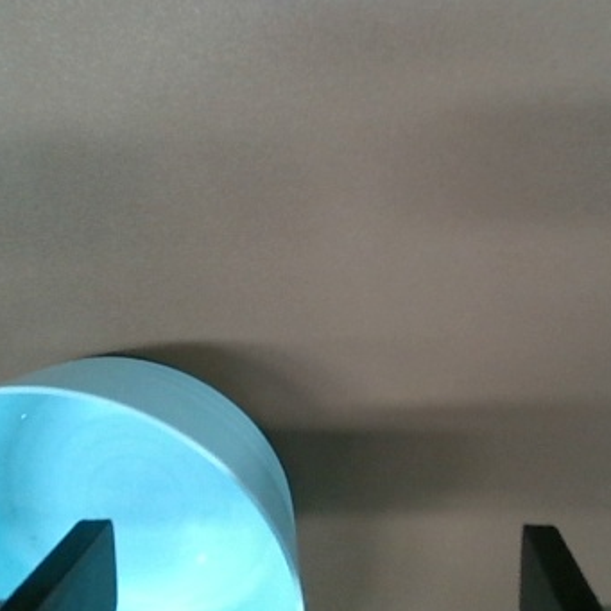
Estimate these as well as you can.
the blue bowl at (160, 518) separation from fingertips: 7.3 centimetres.
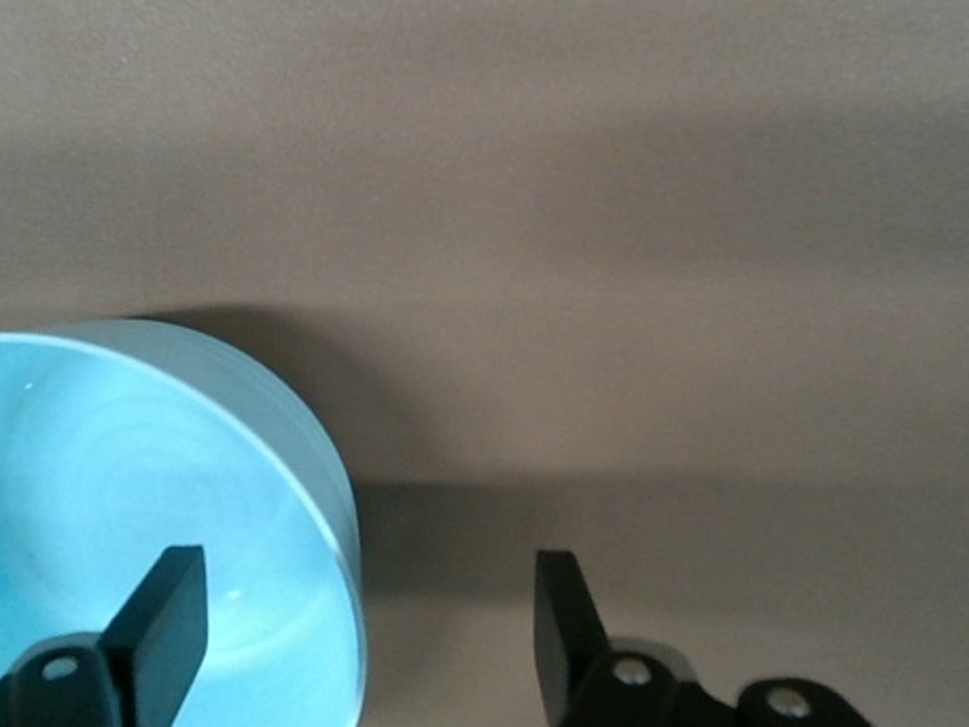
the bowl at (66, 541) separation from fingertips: 8.7 centimetres.
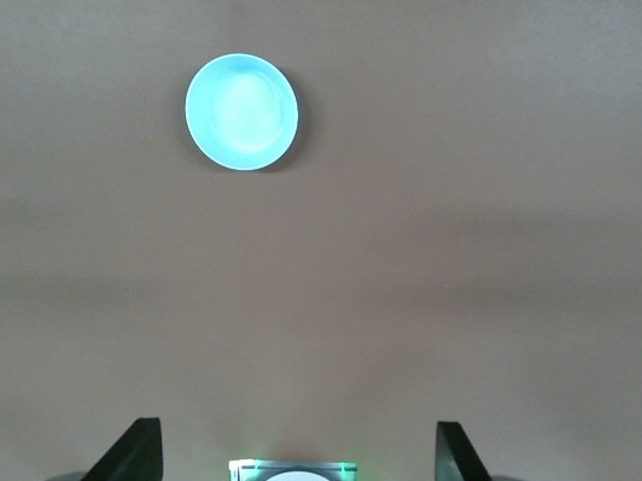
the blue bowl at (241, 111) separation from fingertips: 44.9 centimetres.
